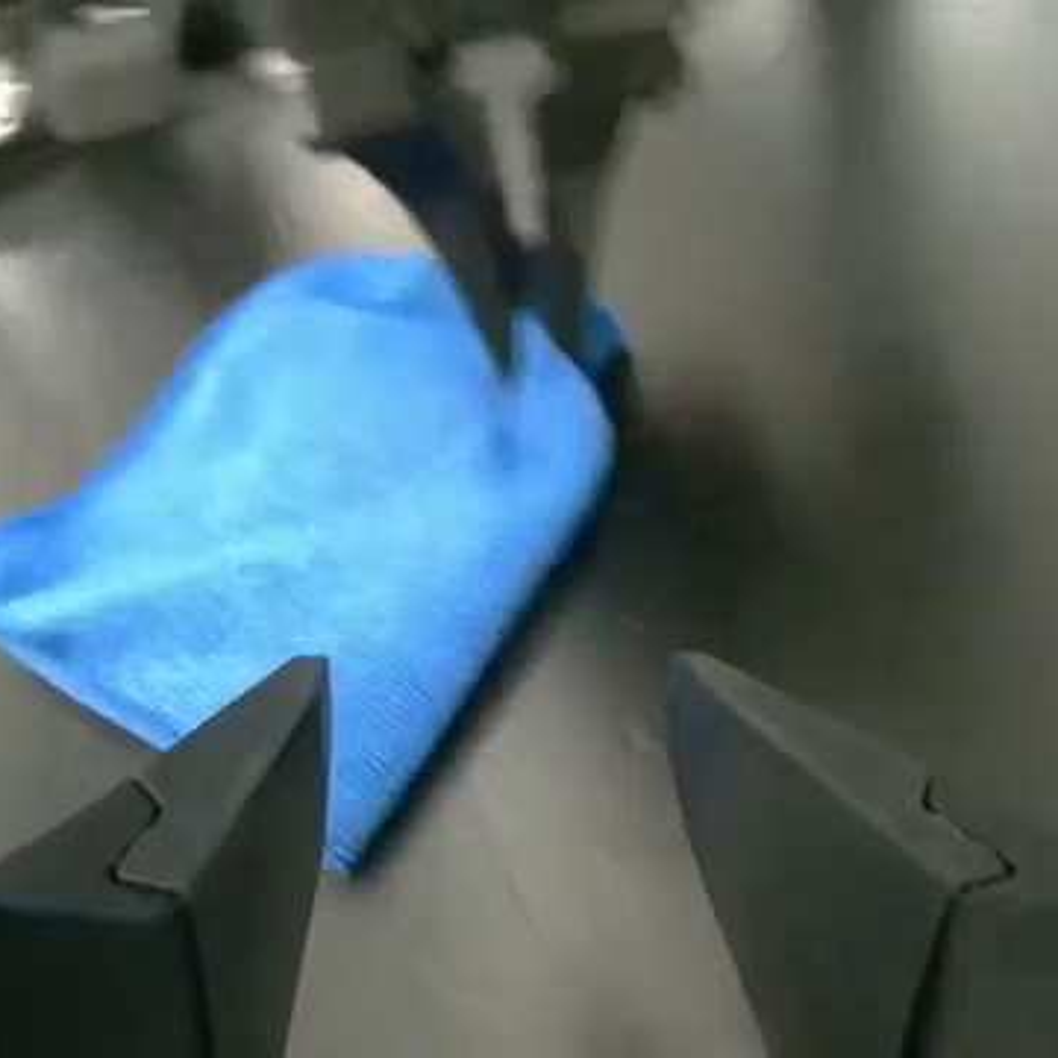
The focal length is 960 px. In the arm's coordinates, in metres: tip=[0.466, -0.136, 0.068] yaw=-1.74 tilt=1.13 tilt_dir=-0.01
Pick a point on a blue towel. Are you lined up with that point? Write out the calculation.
Blue towel: at (333, 509)
Where the gripper would land if lowered straight down: (611, 915)
Error right in the image ≈ -0.050 m
Error up in the image ≈ 0.099 m
Image right, in the arm's axes = (cos(yaw), sin(yaw)) = (cos(-1.74), sin(-1.74)) = (-0.168, -0.986)
Image up, in the arm's axes = (-sin(yaw), cos(yaw)) = (0.986, -0.168)
Move = error right * image right + error up * image up = -0.050 * (-0.168, -0.986) + 0.099 * (0.986, -0.168) = (0.106, 0.033) m
Target = tip + move = (0.466, -0.136) + (0.106, 0.033) = (0.572, -0.103) m
Length of the move = sqrt(0.106^2 + 0.033^2) = 0.111 m
Lined up (within 0.02 m)? 0.111 >= 0.02, so no
